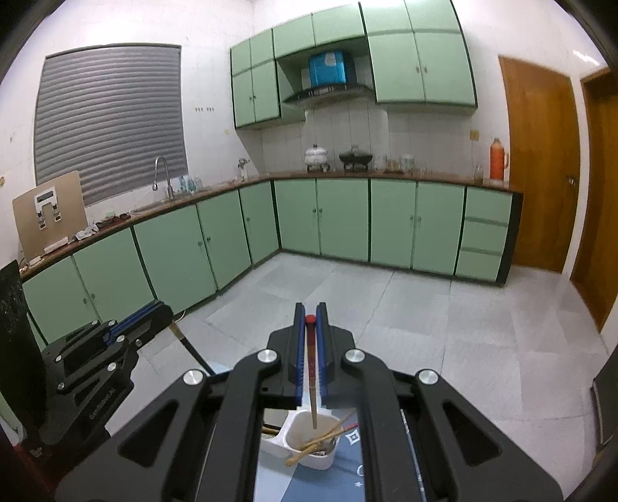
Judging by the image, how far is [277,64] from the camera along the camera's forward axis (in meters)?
1.712

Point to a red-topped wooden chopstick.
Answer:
(312, 390)

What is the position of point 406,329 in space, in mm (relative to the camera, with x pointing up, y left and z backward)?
(-452, -560, -1250)

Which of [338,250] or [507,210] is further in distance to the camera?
[338,250]

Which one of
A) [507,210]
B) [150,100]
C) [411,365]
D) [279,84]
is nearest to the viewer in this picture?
[411,365]

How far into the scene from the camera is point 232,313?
5.037ft

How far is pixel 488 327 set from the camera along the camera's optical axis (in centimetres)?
110.1

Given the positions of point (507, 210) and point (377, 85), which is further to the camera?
point (377, 85)

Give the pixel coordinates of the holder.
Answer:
(327, 461)

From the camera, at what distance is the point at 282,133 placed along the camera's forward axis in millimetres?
2454

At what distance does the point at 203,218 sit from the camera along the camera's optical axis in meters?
1.533

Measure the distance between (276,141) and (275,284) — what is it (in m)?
1.694

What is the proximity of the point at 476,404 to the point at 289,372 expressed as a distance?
116.7 centimetres

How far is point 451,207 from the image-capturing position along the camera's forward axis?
4.695 ft

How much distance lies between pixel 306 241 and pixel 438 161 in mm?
1451

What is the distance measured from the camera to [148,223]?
1194 millimetres

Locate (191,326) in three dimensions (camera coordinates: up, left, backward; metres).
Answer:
(-0.503, 0.806, -1.402)

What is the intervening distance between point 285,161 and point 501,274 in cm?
245.2

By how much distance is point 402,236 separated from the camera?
1722mm
